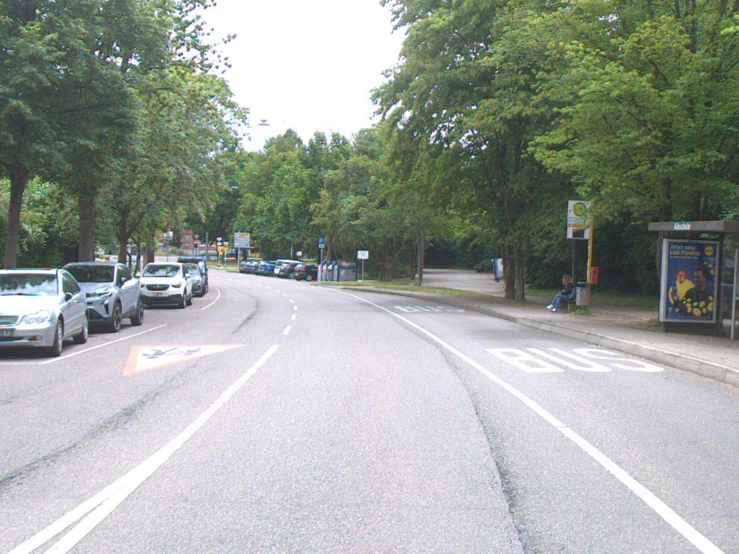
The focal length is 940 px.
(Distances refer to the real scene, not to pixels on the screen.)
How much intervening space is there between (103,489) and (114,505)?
1.43 feet

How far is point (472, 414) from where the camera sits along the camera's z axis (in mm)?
9764

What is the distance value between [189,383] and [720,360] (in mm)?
7568

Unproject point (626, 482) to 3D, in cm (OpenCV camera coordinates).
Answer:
(185, 142, 672)

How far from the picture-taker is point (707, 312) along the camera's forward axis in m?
21.9

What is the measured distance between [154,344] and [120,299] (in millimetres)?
4466

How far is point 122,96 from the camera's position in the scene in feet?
74.6

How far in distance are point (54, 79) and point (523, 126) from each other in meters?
20.7

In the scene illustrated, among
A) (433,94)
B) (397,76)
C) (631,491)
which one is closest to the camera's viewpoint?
(631,491)

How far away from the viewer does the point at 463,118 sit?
33.2m

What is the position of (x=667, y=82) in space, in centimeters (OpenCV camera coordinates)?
(745, -464, 2309)

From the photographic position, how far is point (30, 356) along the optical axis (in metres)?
15.9

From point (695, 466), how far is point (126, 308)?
1757 centimetres

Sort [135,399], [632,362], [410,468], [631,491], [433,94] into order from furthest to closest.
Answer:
1. [433,94]
2. [632,362]
3. [135,399]
4. [410,468]
5. [631,491]

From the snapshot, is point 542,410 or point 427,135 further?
point 427,135

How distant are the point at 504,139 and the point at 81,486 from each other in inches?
1360

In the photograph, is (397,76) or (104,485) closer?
(104,485)

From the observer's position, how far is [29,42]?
2072 cm

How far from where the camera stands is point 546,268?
182 ft

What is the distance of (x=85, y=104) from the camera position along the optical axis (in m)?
23.3

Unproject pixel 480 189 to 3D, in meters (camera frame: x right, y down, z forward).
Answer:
(4.59, -3.48, 38.68)

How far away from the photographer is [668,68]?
22.5 m

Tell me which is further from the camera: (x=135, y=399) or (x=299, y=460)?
(x=135, y=399)
